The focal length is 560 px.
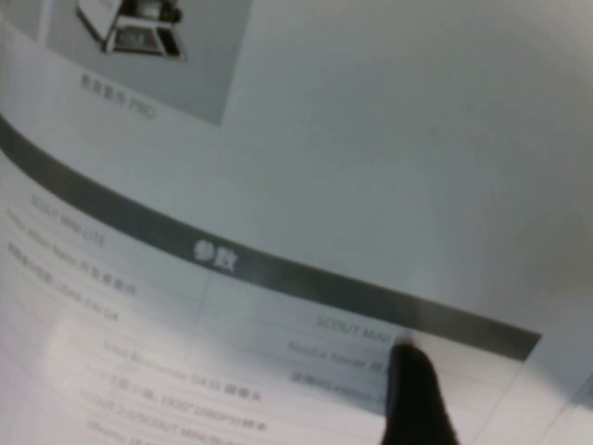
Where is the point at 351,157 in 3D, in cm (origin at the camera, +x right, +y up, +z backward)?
(1.1, 1.5, -10.6)

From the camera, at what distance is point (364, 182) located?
108mm

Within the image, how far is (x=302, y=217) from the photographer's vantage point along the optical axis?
4.36 inches

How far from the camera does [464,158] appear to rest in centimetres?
10.6

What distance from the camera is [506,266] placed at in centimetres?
11.3

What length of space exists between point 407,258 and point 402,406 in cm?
3.2

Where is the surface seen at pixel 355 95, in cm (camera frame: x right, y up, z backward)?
(1.1, 2.5, -10.3)

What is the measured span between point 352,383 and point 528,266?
0.04 metres

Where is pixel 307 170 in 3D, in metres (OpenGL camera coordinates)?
(0.002, 0.012, -0.108)

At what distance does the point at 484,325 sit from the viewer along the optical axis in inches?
4.62

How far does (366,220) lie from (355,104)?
0.073 feet

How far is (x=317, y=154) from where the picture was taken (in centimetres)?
10.7

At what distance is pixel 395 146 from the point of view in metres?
0.10

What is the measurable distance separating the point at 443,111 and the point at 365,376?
57 mm

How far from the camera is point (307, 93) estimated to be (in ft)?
0.34

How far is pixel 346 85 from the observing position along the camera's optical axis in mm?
102

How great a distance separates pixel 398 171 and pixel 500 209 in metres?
0.02

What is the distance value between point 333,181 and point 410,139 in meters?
0.02
